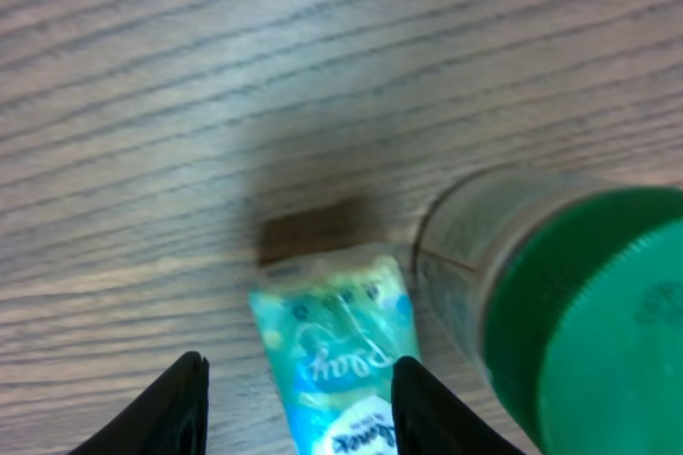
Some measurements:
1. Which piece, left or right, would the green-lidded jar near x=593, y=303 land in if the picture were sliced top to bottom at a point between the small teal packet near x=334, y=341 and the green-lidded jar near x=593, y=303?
right
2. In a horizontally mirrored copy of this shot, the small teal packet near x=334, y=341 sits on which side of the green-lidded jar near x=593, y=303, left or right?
right
